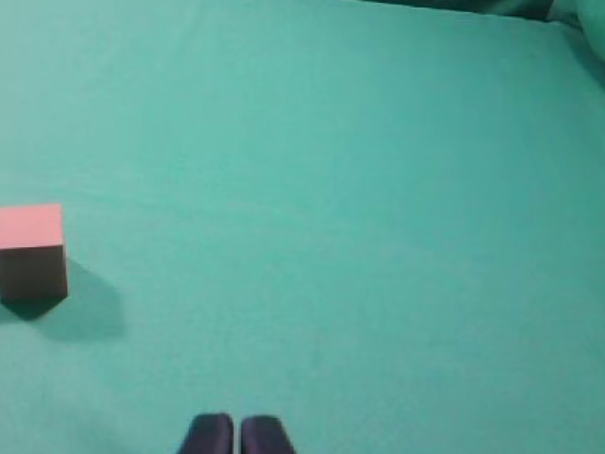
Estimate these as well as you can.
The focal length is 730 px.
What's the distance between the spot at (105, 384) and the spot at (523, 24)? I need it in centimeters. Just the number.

46

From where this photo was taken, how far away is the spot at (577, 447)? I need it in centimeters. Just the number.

28

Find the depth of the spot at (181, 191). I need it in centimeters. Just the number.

38

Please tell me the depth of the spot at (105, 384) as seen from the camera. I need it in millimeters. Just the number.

280

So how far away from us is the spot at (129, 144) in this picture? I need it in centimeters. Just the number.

42

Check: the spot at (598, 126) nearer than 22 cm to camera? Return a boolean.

False

